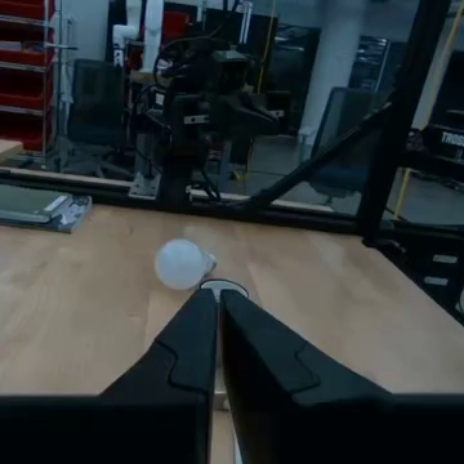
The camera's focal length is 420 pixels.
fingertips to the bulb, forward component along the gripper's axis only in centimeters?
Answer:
roughly 32.5 cm
